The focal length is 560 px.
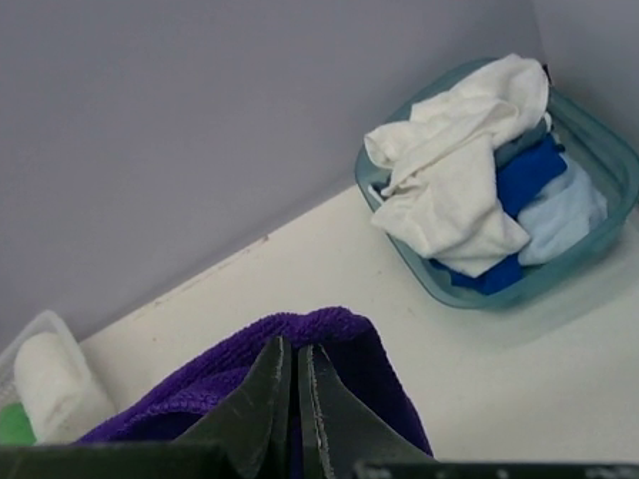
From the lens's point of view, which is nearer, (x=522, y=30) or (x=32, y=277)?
(x=522, y=30)

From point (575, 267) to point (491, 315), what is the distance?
107 millimetres

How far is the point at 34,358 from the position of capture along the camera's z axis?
87.4 centimetres

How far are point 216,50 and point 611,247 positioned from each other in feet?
1.73

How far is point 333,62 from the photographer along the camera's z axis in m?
0.78

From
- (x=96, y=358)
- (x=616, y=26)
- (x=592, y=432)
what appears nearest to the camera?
(x=592, y=432)

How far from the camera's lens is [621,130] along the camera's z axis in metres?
0.70

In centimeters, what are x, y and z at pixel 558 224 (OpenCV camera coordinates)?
(25.6, -1.5, 61.1)

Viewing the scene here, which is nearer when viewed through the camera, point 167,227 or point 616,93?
point 616,93

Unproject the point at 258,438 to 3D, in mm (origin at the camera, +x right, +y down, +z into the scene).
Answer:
(-9, 29, 79)

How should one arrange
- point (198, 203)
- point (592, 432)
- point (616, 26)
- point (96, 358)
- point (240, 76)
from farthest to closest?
1. point (96, 358)
2. point (198, 203)
3. point (240, 76)
4. point (616, 26)
5. point (592, 432)

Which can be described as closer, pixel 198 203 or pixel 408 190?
pixel 408 190

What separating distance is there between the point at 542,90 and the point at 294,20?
1.031 feet

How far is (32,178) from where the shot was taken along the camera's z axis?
793 millimetres

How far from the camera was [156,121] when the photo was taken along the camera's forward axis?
2.550 ft

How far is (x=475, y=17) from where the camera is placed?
30.61 inches

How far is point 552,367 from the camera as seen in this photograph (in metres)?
0.58

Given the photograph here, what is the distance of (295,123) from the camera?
2.701 feet

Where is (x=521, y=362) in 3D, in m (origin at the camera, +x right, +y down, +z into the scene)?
(0.215, 0.132, 0.595)

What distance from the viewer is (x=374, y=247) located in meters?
0.80

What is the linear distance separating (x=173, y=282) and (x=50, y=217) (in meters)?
0.23

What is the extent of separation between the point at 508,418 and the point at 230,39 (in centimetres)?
55.7

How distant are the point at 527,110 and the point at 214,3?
392mm
